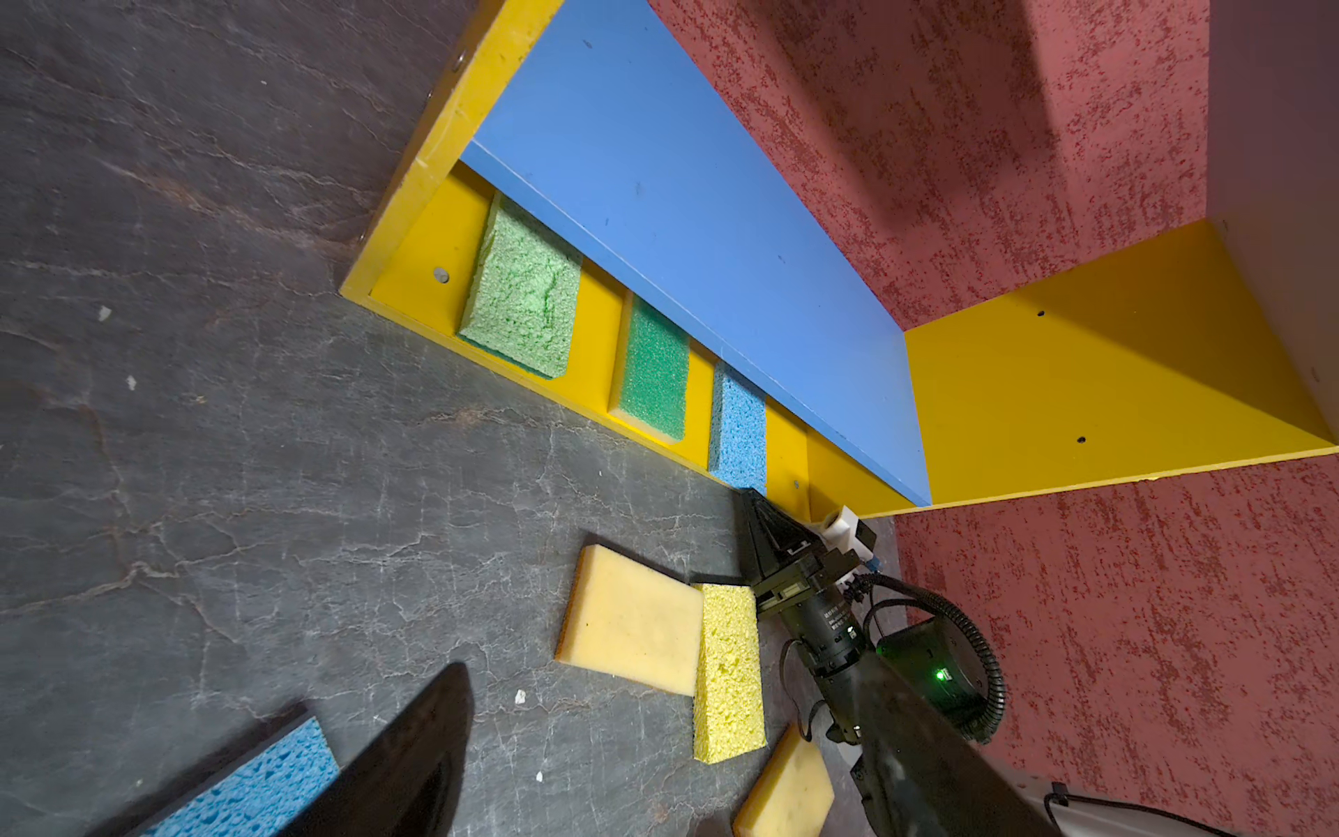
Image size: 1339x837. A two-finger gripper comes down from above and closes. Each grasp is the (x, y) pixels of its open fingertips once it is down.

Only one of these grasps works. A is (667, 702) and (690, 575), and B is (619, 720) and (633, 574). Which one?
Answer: A

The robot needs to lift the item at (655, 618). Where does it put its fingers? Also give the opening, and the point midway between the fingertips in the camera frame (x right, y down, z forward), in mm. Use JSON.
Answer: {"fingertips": [[669, 709], [676, 575]], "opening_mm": 90, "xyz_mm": [7, 163, 369]}

